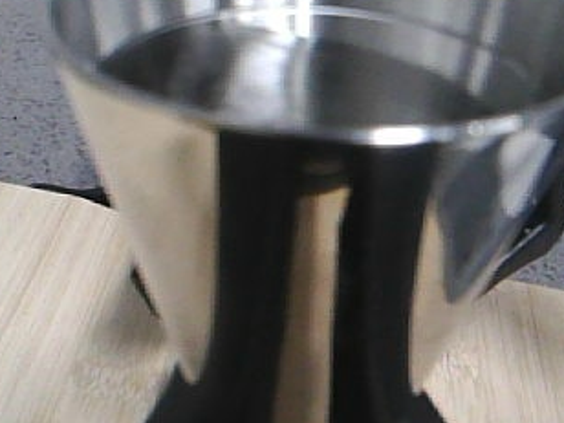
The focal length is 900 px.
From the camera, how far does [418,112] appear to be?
3.69 inches

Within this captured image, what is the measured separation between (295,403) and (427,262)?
19 millimetres

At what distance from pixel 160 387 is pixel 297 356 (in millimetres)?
152

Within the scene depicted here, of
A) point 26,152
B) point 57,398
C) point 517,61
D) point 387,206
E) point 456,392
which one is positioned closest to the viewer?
point 387,206

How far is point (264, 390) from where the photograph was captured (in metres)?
0.079

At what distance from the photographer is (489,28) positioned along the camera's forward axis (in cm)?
9.2

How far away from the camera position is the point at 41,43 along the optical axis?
0.397 meters

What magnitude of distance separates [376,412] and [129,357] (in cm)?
15.2

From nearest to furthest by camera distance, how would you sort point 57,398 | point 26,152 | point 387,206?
point 387,206
point 57,398
point 26,152

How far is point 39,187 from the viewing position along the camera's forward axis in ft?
0.999

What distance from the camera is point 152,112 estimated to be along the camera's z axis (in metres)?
0.063

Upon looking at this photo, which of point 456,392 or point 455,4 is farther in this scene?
point 456,392

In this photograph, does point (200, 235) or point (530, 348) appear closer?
point (200, 235)

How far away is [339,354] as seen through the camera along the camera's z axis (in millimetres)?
75

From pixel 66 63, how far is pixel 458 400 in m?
0.186

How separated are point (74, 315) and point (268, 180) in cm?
18.3

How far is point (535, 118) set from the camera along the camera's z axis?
0.063 m

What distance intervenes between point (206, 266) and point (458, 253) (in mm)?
20

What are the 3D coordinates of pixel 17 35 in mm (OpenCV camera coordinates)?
(-116, -77, 397)

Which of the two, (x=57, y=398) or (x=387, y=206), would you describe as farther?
(x=57, y=398)

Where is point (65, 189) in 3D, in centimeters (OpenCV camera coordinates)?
(-7.3, -0.8, 30.6)

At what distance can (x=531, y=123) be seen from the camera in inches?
2.48

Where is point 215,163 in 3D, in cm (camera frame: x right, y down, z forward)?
(-0.5, -0.3, 6.3)
